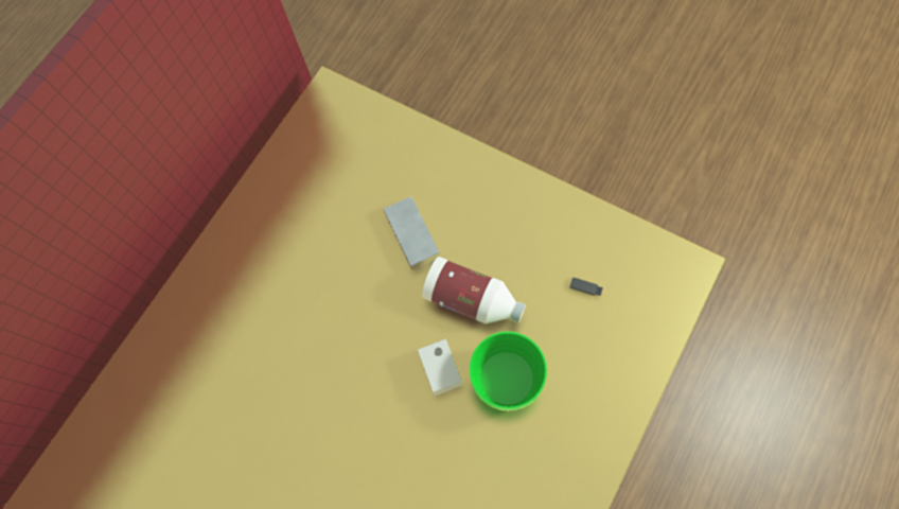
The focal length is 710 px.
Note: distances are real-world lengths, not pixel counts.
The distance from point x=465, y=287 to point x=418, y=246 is 12.1 cm.
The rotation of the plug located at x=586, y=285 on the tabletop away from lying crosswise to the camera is 19 degrees.
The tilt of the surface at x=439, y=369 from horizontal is 0 degrees.
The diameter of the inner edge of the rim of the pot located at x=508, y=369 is 10.4 cm.
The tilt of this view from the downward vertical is 20 degrees.
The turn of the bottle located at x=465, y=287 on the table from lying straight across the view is 23 degrees.
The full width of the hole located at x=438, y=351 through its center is 1.4 cm.
